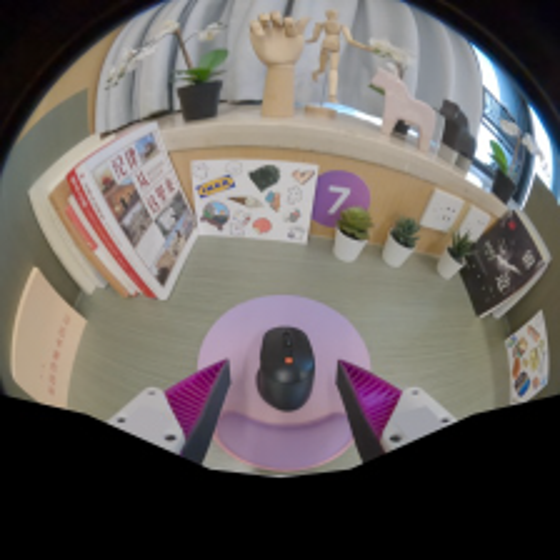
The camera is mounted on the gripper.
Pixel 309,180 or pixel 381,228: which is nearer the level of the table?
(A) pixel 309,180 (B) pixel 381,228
(B) pixel 381,228
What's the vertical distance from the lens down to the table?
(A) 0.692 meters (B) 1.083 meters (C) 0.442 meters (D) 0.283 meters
(D) 0.283 meters
